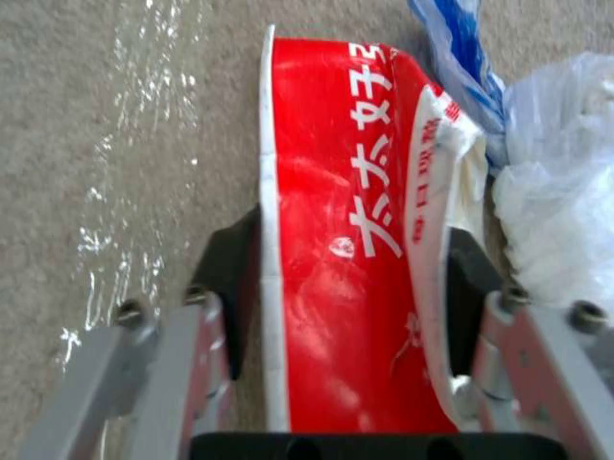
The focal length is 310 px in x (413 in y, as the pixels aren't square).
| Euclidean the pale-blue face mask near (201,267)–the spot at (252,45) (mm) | not in the image |
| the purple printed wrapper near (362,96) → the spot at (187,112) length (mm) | purple printed wrapper not found |
| the spot at (522,353) camera range (mm) | 75 |
| pixel of the red-and-white packet | (346,255) |
